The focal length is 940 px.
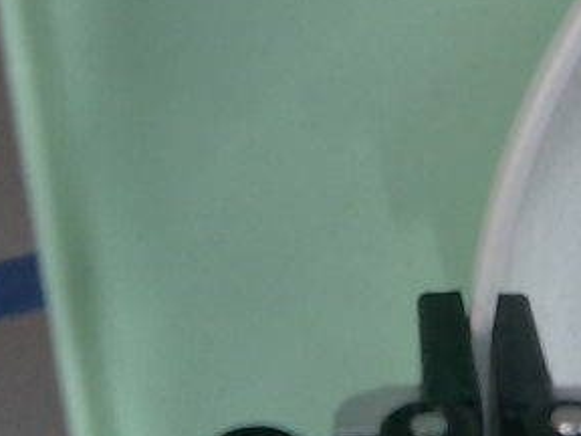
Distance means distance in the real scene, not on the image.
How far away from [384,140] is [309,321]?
0.143ft

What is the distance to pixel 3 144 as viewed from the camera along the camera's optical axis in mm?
190

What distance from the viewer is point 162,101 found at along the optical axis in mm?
197

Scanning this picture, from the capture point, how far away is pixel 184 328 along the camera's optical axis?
20.7 centimetres

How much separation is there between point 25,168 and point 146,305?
3.8 centimetres

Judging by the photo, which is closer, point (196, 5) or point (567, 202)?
point (567, 202)

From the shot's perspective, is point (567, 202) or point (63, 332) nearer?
point (567, 202)

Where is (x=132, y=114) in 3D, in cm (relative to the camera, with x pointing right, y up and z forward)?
(-3.2, 2.1, 19.6)

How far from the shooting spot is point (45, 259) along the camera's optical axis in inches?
7.64

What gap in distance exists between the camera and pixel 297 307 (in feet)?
0.70

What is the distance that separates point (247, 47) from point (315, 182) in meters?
0.03

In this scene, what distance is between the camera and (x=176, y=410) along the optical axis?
0.690 feet

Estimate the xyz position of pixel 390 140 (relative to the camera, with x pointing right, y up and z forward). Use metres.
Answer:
(0.022, 0.017, 0.209)

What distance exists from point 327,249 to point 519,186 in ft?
0.22

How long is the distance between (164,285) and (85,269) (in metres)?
0.02

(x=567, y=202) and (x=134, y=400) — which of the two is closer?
(x=567, y=202)

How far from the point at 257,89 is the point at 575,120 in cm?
7.0

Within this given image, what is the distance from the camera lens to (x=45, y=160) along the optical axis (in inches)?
7.46

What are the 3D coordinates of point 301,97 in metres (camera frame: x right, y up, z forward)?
(0.002, 0.026, 0.203)

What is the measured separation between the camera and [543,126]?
0.15m

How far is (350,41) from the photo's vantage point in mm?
202
